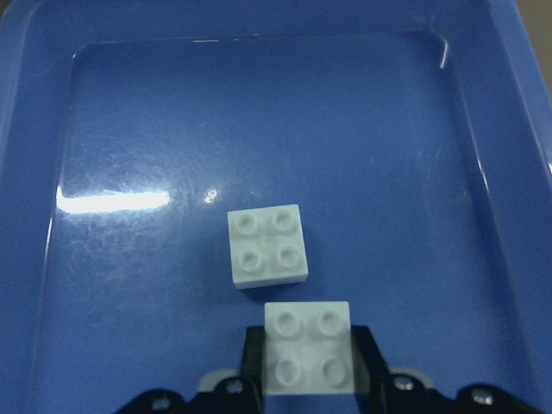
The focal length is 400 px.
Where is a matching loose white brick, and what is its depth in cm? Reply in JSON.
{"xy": [267, 246], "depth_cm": 17.2}
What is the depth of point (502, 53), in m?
0.201
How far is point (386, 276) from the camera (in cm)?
18.8
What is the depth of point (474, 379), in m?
0.173
